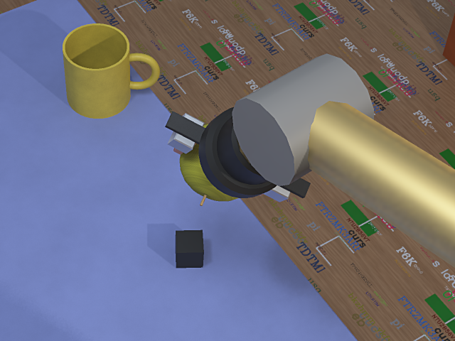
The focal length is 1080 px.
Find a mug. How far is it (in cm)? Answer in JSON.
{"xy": [105, 83], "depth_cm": 129.4}
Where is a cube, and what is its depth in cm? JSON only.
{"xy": [189, 249], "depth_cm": 118.9}
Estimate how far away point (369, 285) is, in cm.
204.0
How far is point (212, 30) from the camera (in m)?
2.45
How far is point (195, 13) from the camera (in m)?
2.48
